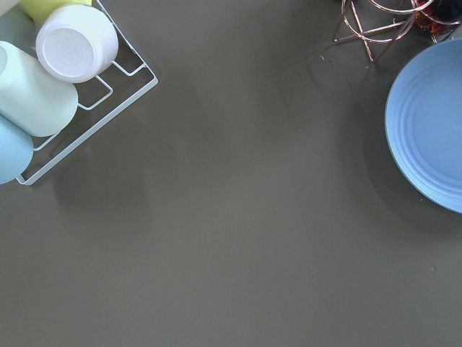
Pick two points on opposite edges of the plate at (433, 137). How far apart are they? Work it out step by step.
True size: about 18.1 cm
Edges: (423, 50), (423, 194)
Size in pixels = 194 - 50 = 144 px
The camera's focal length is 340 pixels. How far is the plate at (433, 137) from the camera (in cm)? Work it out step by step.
Depth = focal length * true size / size in pixels = 340 * 18.1 / 144 = 42.7 cm
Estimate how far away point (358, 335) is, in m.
0.409
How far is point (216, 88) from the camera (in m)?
0.459
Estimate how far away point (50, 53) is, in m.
0.308
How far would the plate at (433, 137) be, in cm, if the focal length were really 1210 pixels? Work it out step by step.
Depth = focal length * true size / size in pixels = 1210 * 18.1 / 144 = 152.1 cm
